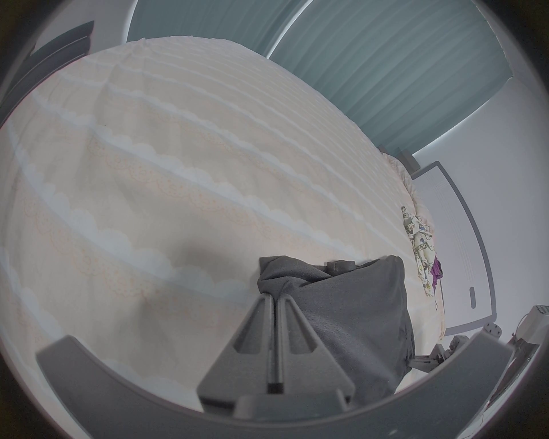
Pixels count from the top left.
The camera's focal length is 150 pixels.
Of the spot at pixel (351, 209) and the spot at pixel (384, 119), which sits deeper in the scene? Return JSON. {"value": "spot at pixel (384, 119)"}
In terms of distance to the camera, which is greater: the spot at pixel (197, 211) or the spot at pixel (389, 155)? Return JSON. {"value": "spot at pixel (389, 155)"}
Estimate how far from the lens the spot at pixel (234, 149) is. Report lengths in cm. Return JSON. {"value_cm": 15.0}
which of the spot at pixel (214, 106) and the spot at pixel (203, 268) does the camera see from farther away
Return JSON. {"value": "spot at pixel (214, 106)"}
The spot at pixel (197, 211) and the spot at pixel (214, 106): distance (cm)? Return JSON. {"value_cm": 16.4}
